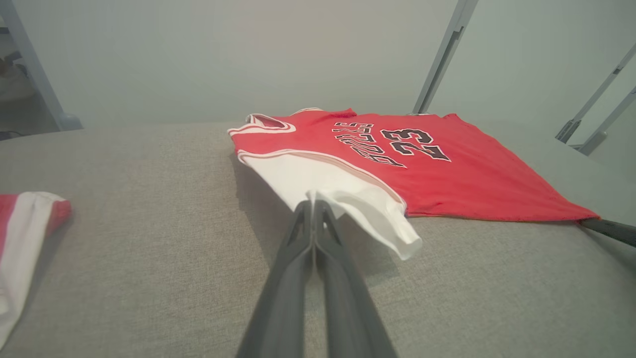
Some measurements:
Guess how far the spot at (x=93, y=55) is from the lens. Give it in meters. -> 0.493 m
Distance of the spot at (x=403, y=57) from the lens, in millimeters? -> 681 mm
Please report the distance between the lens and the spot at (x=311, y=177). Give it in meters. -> 0.193 m
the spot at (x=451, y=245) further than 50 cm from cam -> no
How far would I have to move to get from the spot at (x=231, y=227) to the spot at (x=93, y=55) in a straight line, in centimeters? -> 57.9 cm
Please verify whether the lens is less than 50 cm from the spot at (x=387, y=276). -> yes
